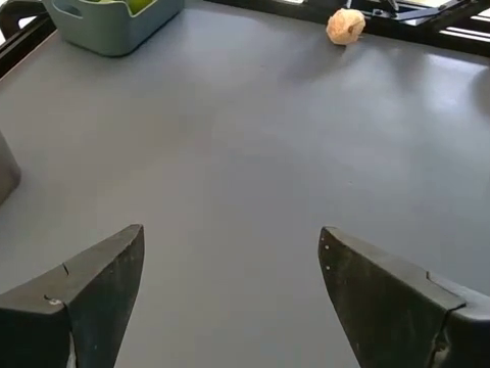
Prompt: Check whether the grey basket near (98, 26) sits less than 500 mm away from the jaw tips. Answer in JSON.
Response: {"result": true}

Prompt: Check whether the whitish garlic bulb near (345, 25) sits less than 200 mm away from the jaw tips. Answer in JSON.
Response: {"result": false}

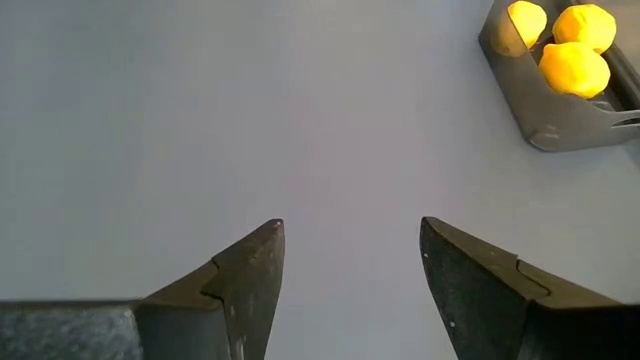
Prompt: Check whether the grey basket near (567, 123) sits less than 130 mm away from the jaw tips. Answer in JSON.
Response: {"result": false}

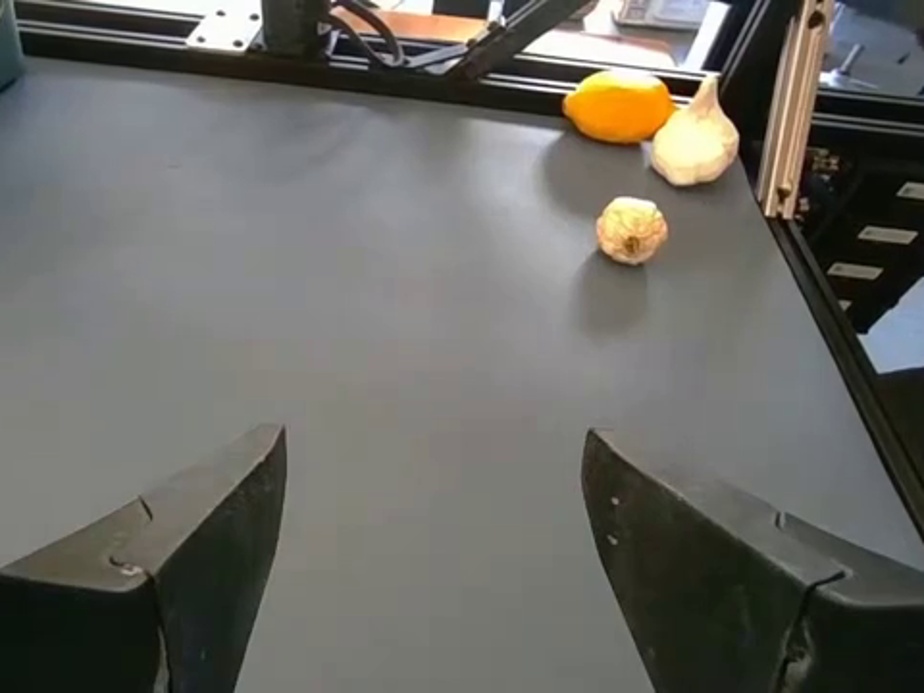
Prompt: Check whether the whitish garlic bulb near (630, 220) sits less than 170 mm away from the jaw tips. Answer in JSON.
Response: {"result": false}

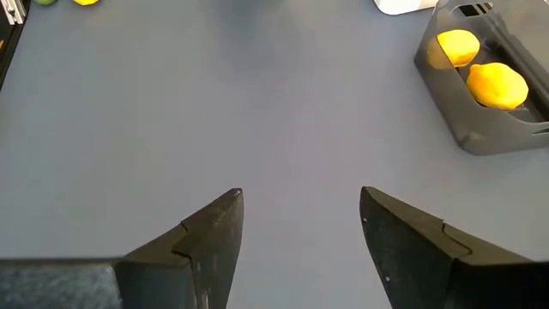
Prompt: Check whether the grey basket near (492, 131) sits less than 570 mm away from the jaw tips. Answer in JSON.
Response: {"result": true}

